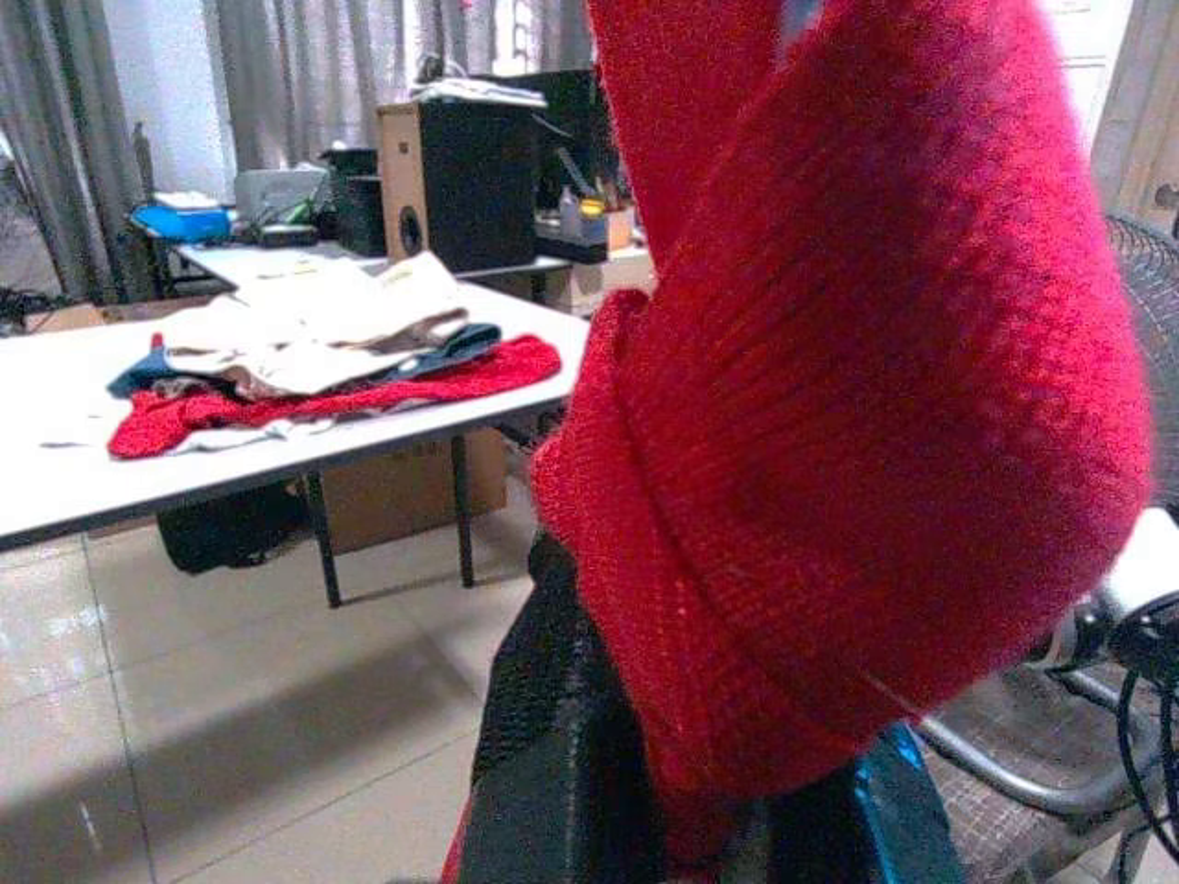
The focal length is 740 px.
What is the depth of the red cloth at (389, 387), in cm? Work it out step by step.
True size ≈ 48.6 cm
Opposite edges: (119, 428), (558, 363)
Apparent size = √((558 − 119)² + (428 − 363)²) = 444 px
Depth = focal length × true size / apparent size = 740 × 48.6 / 444 = 81.0 cm
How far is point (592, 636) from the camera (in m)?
0.065
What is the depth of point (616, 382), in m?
0.059
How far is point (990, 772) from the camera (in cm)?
75.4
